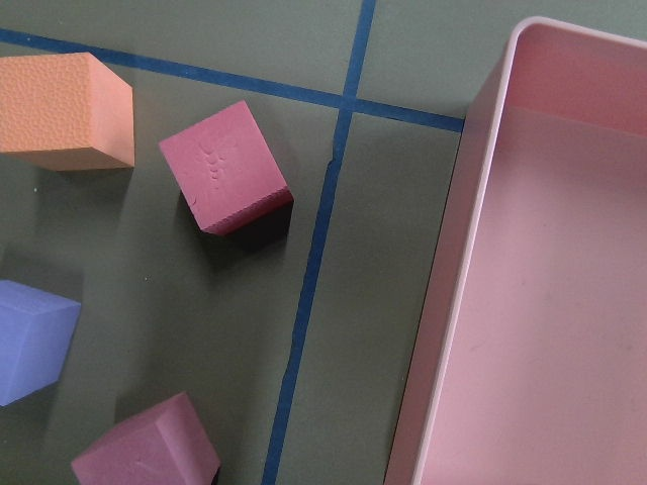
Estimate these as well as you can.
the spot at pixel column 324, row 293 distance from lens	344mm
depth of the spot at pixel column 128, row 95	343mm
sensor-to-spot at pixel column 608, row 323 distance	340mm
